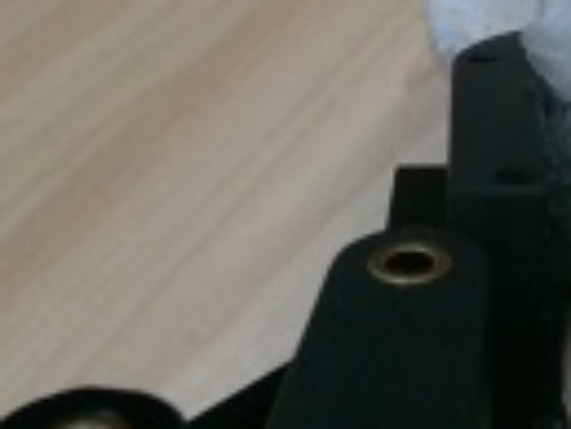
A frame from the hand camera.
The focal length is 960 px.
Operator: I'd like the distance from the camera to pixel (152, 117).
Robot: approximately 8.1 inches
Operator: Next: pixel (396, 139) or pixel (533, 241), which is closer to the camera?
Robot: pixel (533, 241)
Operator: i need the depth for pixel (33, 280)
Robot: approximately 7.7 inches
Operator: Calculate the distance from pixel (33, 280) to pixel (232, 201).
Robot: approximately 1.6 inches
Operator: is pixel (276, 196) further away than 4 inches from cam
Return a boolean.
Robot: true
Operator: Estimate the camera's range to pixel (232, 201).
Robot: approximately 7.5 inches
